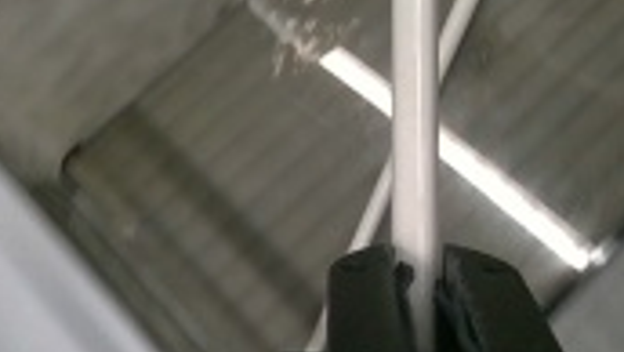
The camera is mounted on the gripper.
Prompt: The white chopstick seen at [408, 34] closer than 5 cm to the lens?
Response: No.

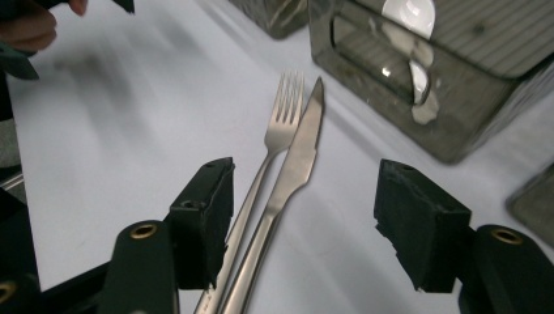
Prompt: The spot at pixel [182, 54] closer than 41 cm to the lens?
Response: Yes.

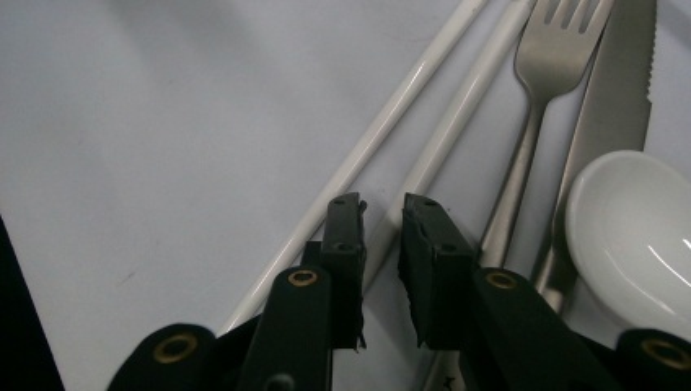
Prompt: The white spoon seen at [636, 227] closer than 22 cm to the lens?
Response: Yes.

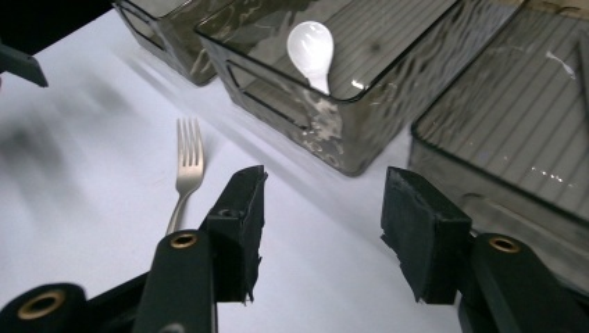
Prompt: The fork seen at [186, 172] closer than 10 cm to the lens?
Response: No.

